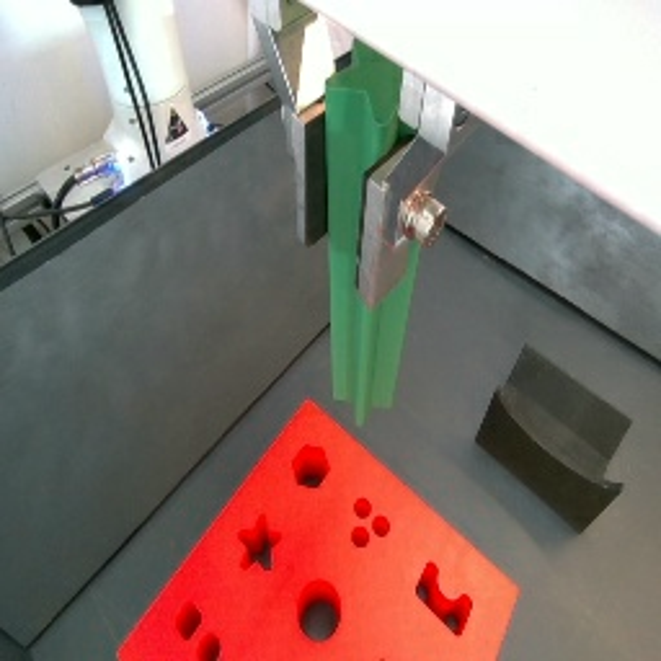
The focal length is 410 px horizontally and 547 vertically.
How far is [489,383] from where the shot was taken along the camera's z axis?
19.38 inches

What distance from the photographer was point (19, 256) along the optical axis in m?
0.357

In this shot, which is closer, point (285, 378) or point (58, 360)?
point (58, 360)

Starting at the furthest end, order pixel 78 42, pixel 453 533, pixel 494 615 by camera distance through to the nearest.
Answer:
pixel 78 42 > pixel 453 533 > pixel 494 615

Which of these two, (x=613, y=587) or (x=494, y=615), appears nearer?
(x=494, y=615)

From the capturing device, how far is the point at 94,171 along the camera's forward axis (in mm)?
614

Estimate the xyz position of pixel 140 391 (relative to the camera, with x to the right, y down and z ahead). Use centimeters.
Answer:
(-18.3, 4.4, 40.6)

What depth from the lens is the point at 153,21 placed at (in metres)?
0.497

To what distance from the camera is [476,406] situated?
0.476 m

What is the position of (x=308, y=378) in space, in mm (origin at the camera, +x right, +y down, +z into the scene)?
(-17, 41, 499)

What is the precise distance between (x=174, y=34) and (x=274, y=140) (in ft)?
0.609

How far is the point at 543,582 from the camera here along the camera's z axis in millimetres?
379

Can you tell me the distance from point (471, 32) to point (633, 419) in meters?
0.529

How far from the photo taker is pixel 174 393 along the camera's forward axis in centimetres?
42.4

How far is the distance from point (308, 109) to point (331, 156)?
0.014m

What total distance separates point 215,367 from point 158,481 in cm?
10.5

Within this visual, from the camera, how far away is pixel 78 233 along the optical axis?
1.258 feet

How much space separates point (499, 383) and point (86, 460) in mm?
456

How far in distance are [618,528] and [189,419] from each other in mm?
448

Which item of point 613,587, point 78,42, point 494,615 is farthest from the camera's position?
point 78,42

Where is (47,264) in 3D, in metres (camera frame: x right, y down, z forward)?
(-0.252, -0.047, 0.368)

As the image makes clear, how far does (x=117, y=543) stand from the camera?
0.391m
